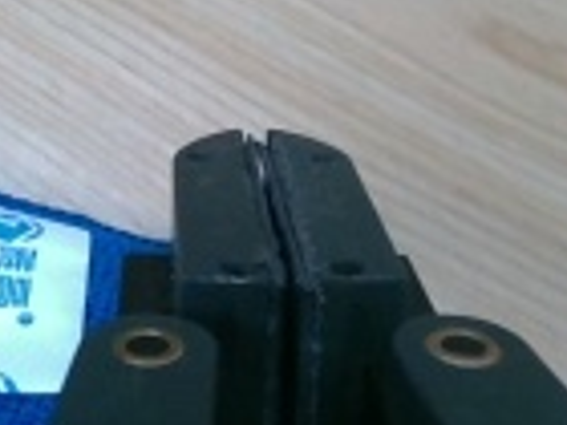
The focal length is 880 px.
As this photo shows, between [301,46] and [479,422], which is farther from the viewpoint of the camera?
[301,46]

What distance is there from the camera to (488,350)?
0.073 meters

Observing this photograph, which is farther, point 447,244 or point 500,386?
point 447,244

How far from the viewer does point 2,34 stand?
0.164 metres

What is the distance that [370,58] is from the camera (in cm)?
16.0

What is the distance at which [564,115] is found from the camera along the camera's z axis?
15.4 centimetres

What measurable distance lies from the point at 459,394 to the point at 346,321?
12 mm

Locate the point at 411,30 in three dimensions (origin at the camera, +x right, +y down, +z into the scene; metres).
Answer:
(0.023, -0.034, 0.163)

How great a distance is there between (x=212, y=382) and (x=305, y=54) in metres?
0.104

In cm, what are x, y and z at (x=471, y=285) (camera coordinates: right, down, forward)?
(2.8, 1.1, 14.0)

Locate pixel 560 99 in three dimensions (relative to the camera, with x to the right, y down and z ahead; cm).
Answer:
(4.7, -2.0, 15.6)

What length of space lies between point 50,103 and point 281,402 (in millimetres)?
95

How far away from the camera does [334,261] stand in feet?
0.250

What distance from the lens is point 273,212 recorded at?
0.084 meters

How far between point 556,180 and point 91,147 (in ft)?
0.255

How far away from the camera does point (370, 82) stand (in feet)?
0.517

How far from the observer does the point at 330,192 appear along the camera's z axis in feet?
0.277

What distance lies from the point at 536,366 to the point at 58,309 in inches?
1.94

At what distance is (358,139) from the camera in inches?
5.99

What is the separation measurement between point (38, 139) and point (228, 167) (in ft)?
0.243
